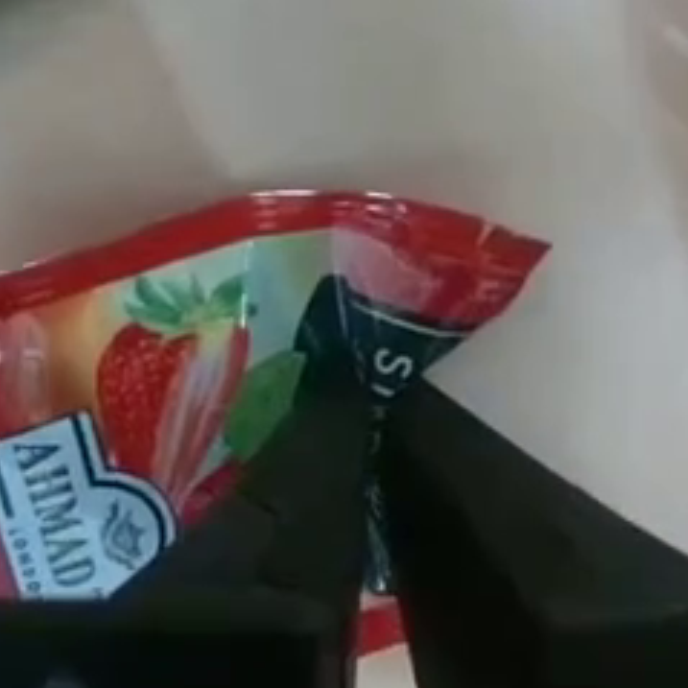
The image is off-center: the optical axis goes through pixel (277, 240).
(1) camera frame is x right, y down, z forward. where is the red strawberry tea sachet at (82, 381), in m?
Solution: -0.020, 0.014, 0.094
